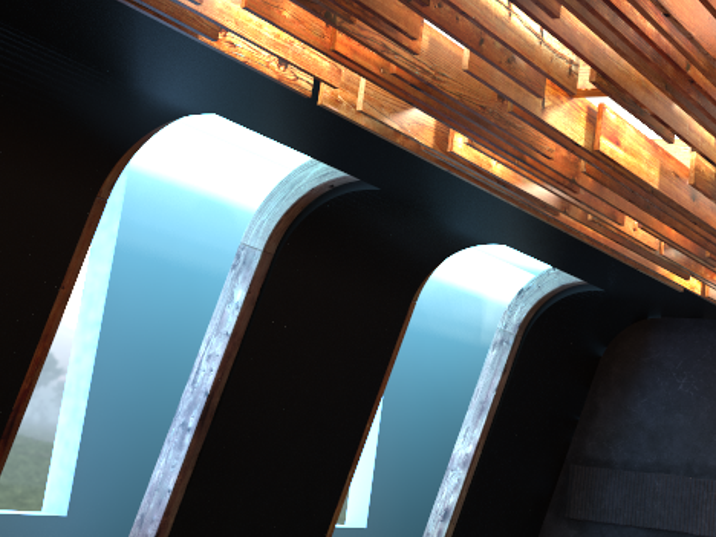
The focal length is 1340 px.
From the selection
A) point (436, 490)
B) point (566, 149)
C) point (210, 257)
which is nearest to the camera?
point (566, 149)

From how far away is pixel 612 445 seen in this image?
38.0ft

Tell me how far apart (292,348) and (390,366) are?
1.16 metres

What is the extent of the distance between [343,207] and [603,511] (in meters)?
4.92

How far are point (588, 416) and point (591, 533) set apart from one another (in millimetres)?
976

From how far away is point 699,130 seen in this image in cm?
525

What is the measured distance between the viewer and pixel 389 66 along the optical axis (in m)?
4.86

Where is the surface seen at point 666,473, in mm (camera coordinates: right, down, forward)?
(2590, 1716, 11275)

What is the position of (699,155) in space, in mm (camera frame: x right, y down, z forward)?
(1383, -456, 5324)

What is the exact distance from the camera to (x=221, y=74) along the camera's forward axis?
18.3 ft

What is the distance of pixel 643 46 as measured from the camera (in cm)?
417

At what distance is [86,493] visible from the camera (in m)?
8.32

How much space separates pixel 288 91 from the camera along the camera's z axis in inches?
224

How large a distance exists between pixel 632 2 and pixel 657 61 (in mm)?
569

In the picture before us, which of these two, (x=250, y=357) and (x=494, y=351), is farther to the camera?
(x=494, y=351)

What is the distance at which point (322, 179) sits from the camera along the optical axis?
7.57 meters

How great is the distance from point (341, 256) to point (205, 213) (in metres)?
1.31

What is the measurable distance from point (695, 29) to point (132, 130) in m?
3.20

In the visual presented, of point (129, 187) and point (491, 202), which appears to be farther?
point (129, 187)

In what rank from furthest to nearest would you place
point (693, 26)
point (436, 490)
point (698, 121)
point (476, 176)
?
point (436, 490) → point (476, 176) → point (698, 121) → point (693, 26)

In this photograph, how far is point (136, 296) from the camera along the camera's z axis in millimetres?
8601

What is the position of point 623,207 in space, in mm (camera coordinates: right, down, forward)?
(1319, -303, 6590)

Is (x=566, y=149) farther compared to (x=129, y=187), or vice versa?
(x=129, y=187)
